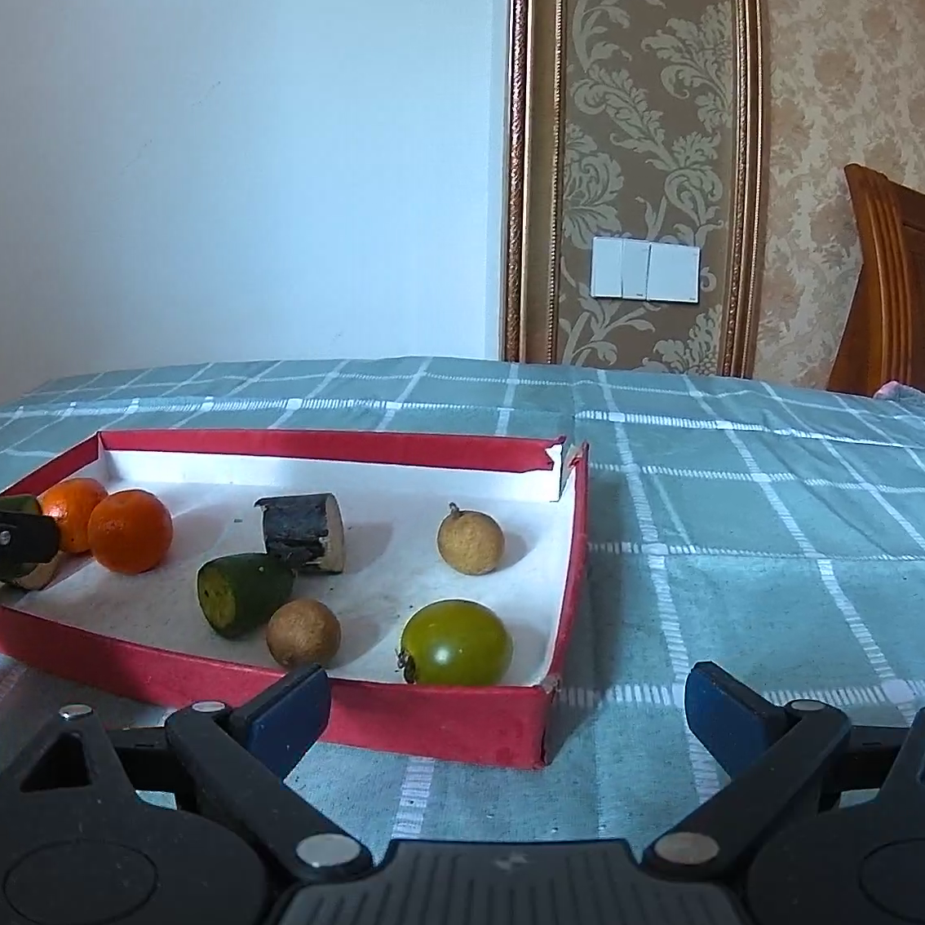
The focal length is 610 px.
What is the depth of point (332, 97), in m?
0.701
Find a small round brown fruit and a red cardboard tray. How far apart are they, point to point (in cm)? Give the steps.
Small round brown fruit: pixel (471, 542), depth ~ 25.7 cm
Red cardboard tray: pixel (163, 627), depth ~ 22.4 cm
Gap across the image ~ 13.4 cm
Depth gap = 25.7 - 22.4 = 3.3 cm
Total distance = sqrt(gap across the image**2 + depth gap**2) = sqrt(13.4**2 + 3.3**2) = 13.8 cm
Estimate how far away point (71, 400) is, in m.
0.542
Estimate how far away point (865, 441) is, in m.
0.472
